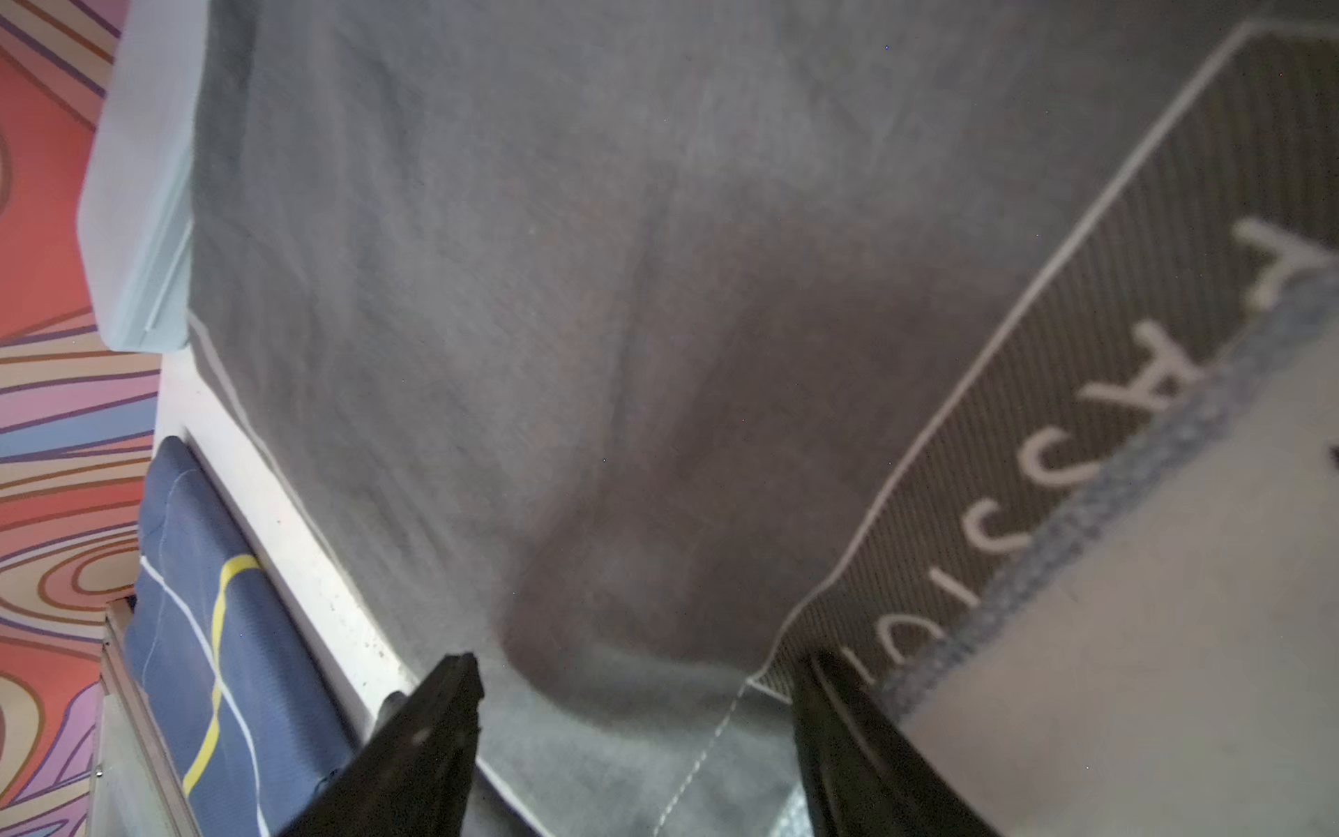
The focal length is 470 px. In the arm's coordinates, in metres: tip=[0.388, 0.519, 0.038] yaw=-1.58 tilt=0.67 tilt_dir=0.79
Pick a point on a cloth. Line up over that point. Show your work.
Cloth: pixel (220, 664)
Going straight down, the gripper lands at: (689, 646)
Gap right in the image ≈ -0.267 m
Gap up in the image ≈ -0.073 m
Image right, in the arm's axes = (cos(yaw), sin(yaw)) = (cos(-1.58), sin(-1.58)) = (-0.009, -1.000)
Image up, in the arm's axes = (-sin(yaw), cos(yaw)) = (1.000, -0.009)
Move = gap right × image right + gap up × image up = -0.267 × (-0.009, -1.000) + (-0.073) × (1.000, -0.009) = (-0.071, 0.268) m
Goal = tip + move = (0.388, 0.519) + (-0.071, 0.268) = (0.317, 0.787) m
Distance to move = √((-0.071)² + 0.268²) = 0.277 m
Already lined up (within 0.02 m)? 0.277 ≥ 0.02, so no
